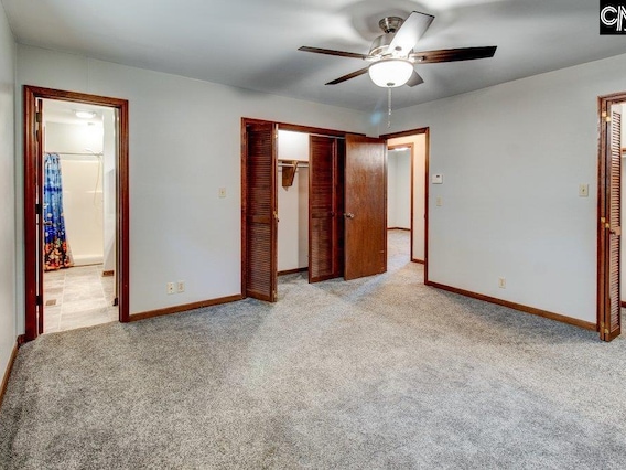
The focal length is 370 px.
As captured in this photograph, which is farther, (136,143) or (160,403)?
(136,143)

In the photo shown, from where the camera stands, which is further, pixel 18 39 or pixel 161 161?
pixel 161 161

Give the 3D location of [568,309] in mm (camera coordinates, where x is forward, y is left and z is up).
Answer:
(3538, -2439, -711)

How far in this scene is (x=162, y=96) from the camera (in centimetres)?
367

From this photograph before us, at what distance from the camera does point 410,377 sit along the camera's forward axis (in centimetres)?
249

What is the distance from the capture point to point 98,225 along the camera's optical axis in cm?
649

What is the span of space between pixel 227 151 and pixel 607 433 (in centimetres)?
385

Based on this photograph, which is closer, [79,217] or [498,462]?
[498,462]

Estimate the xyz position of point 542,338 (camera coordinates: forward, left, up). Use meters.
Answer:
(3.16, -1.96, -0.88)

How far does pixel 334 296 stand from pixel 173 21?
317 cm

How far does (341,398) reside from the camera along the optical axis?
2234mm

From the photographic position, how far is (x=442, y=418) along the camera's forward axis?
2.04m

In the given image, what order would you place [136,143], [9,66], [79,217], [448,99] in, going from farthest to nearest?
[79,217], [448,99], [136,143], [9,66]

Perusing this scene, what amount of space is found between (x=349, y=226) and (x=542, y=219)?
2.35 metres

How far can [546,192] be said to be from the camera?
367cm

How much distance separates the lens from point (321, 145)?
17.1 ft

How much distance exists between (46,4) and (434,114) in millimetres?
4018

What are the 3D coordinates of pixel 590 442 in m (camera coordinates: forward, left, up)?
(1.84, -1.37, -1.03)

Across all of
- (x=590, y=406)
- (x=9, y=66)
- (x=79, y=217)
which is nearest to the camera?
(x=590, y=406)

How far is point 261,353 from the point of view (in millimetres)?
2861

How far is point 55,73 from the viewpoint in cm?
314

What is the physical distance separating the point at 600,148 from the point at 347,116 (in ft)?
9.85

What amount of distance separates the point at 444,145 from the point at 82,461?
4.55 meters
